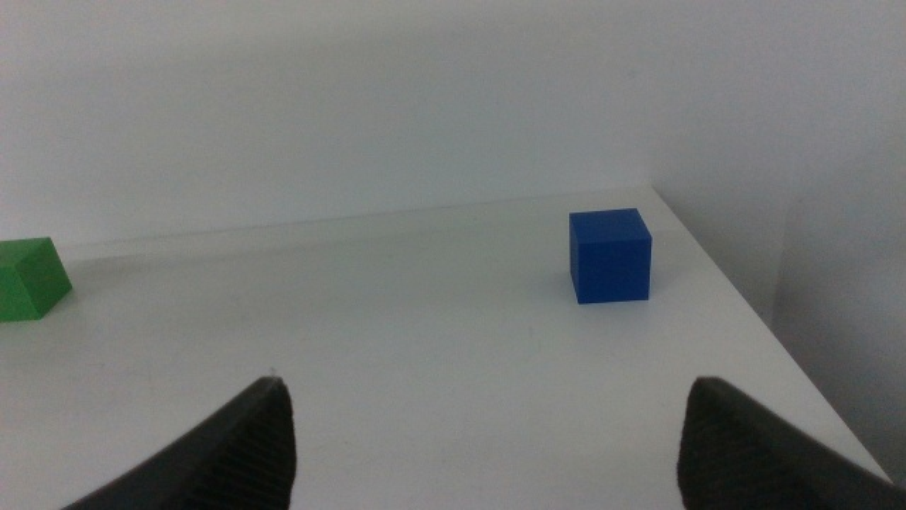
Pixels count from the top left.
### How wide should I open the fingers to get around the blue cube located at 609,255? I need it in centimeters.
About 5.5 centimeters

### Pick the farther one: the green cube located at 31,276 or the blue cube located at 609,255.
The green cube

